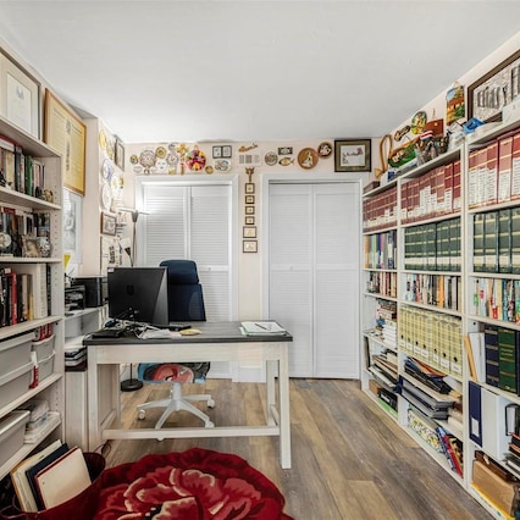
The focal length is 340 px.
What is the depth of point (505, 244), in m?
1.72
